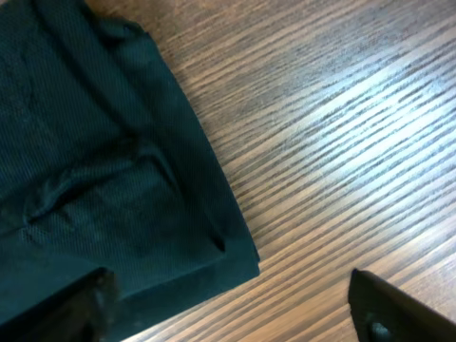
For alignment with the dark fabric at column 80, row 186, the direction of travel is left.
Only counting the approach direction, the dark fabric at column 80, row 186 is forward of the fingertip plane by 3.3 centimetres.
